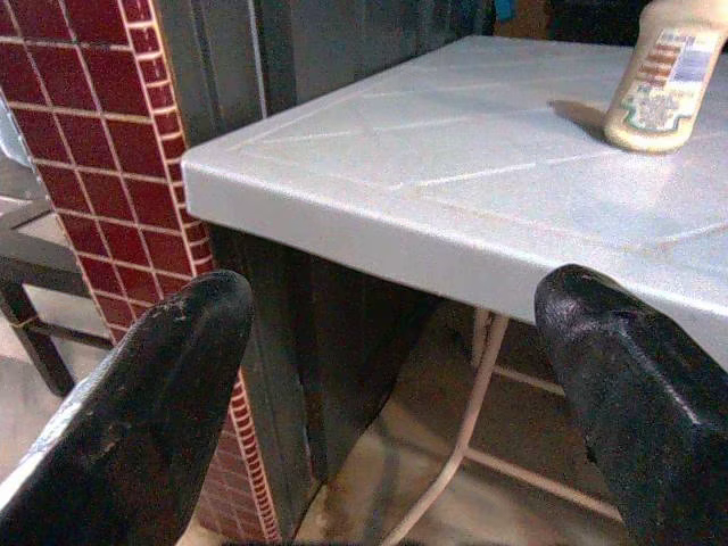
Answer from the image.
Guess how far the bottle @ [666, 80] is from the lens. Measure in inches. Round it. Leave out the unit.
13
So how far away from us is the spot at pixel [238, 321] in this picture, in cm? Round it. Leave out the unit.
9
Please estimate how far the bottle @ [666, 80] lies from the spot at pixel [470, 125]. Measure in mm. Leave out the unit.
140
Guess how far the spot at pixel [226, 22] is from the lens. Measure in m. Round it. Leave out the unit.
0.35
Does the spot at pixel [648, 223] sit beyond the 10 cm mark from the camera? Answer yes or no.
yes
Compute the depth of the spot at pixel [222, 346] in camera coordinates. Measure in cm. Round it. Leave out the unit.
8
